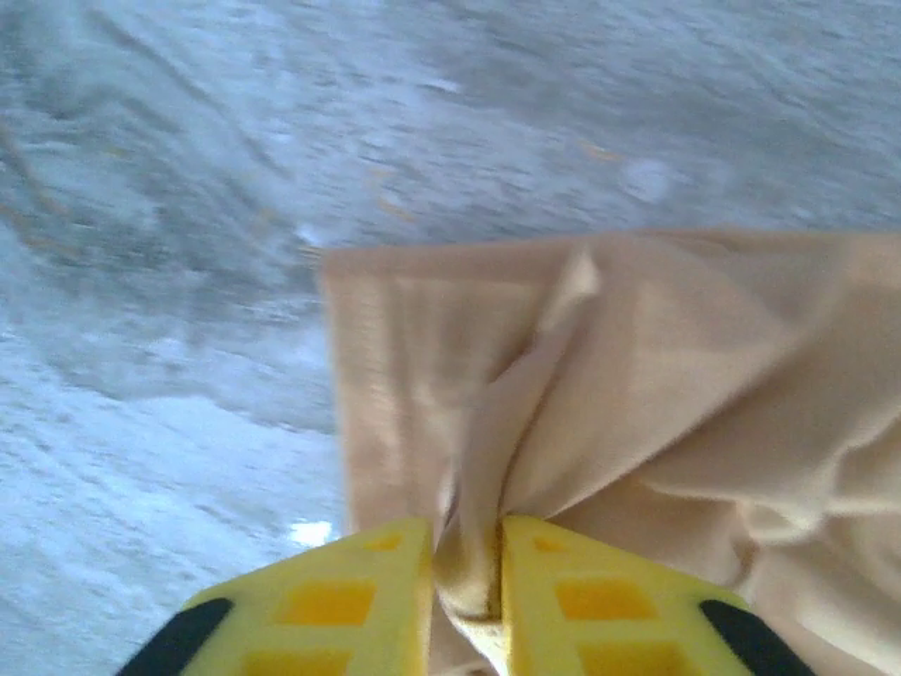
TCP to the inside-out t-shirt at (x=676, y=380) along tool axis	3 cm
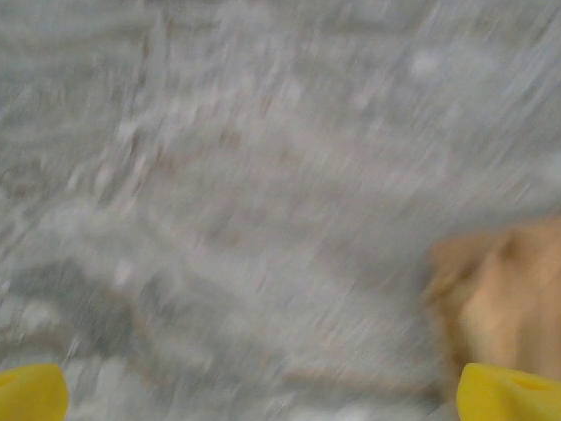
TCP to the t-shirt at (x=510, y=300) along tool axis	9 cm
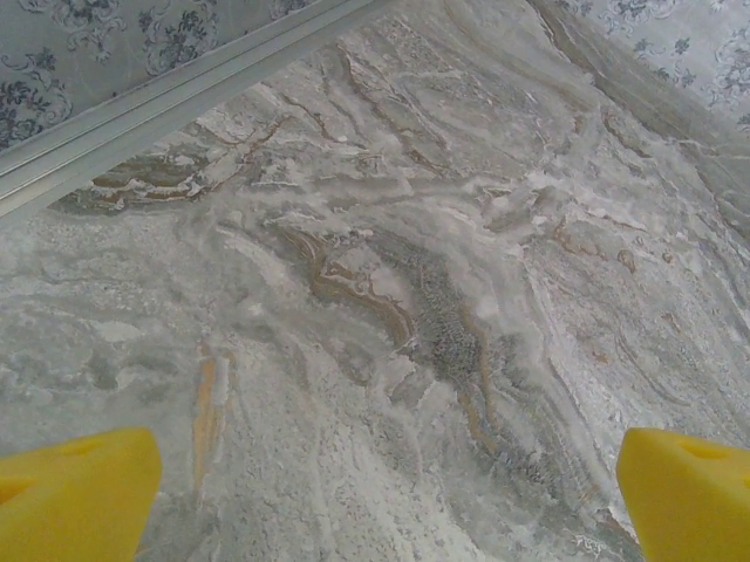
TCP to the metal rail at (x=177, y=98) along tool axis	19 cm
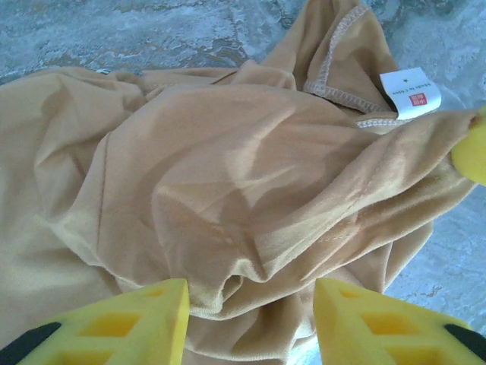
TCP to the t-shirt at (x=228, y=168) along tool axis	3 cm
